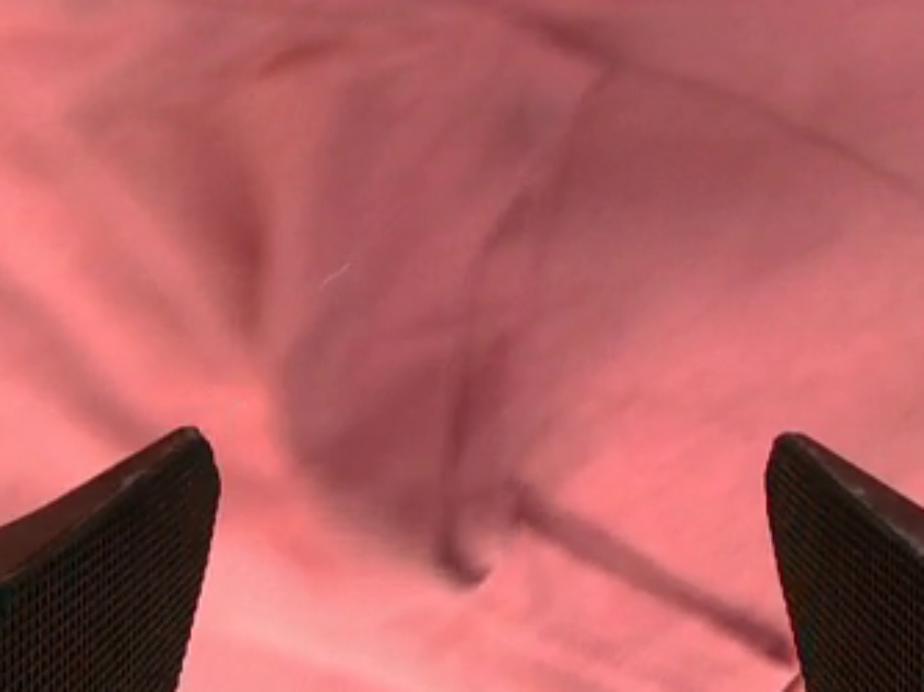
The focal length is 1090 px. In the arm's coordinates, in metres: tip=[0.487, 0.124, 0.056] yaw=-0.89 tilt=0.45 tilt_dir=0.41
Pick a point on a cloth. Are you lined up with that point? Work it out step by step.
Cloth: at (496, 89)
Going straight down, the gripper lands at: (460, 329)
Offset right in the picture ≈ 0.006 m
Offset up in the picture ≈ 0.040 m
Picture right, in the arm's axes = (cos(yaw), sin(yaw)) = (cos(-0.89), sin(-0.89)) = (0.629, -0.777)
Picture up, in the arm's axes = (-sin(yaw), cos(yaw)) = (0.777, 0.629)
Move = offset right · picture right + offset up · picture up = 0.006 · (0.629, -0.777) + 0.040 · (0.777, 0.629) = (0.035, 0.020) m
Goal = tip + move = (0.487, 0.124) + (0.035, 0.020) = (0.522, 0.144) m
Length of the move = √(0.035² + 0.020²) = 0.040 m
Lined up (within 0.02 m)? 0.040 ≥ 0.02, so no
